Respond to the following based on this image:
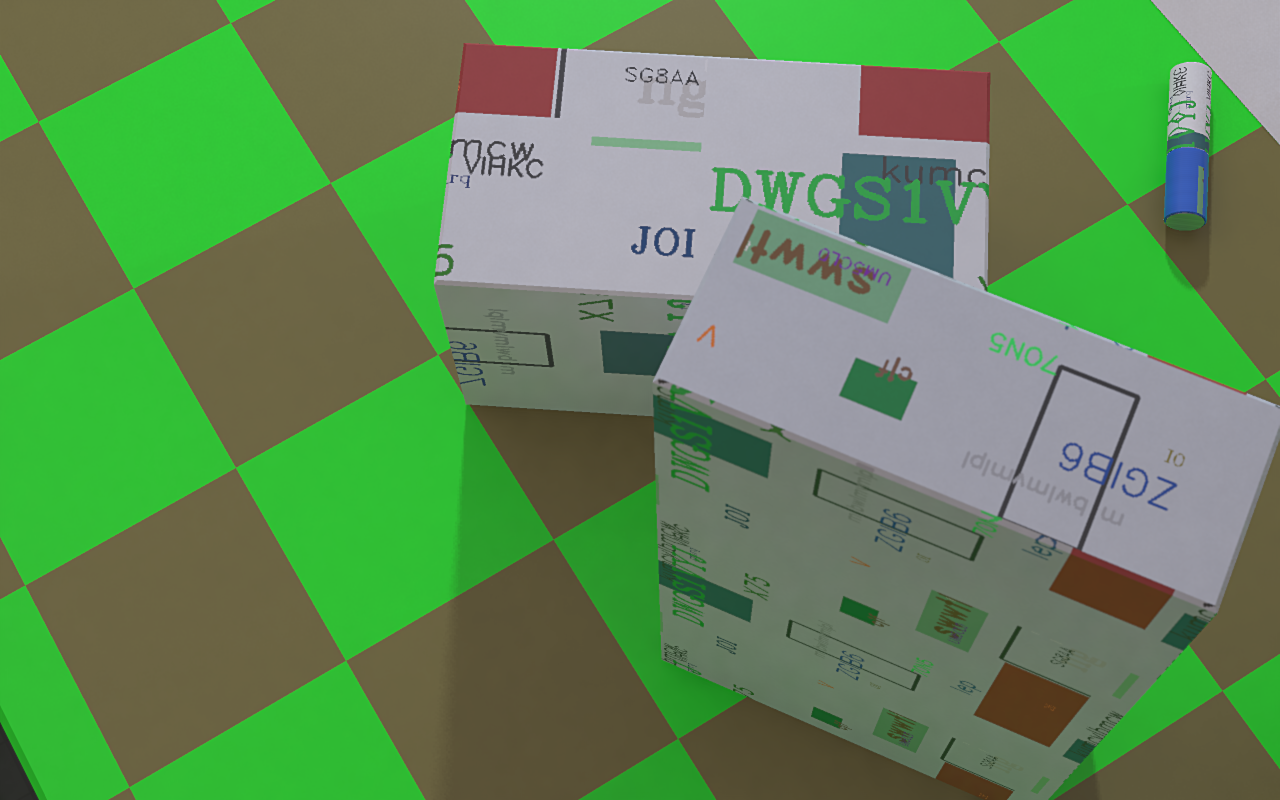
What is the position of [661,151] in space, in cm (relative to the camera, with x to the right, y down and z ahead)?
(0.5, -5.5, 44.5)

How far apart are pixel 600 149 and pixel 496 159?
0.02 metres

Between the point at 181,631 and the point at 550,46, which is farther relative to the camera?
the point at 550,46

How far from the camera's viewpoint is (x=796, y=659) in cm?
42.4

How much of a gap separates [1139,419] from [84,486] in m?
0.28

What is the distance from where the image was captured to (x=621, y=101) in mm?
450

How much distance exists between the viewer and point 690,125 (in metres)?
0.45

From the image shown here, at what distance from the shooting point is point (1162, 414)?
1.020ft

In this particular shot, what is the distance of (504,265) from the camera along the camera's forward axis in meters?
0.44

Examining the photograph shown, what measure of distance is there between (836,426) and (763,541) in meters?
0.06

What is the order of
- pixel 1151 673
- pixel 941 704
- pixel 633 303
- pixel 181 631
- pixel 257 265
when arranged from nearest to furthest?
1. pixel 1151 673
2. pixel 941 704
3. pixel 633 303
4. pixel 181 631
5. pixel 257 265

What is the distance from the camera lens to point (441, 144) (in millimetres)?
529

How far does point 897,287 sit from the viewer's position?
0.32m

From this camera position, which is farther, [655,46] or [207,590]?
[655,46]

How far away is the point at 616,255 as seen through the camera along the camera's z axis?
1.431ft

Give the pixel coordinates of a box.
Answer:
[654, 188]

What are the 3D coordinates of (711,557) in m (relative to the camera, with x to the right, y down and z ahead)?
(0.014, 0.030, 0.385)

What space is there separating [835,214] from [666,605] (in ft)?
0.30
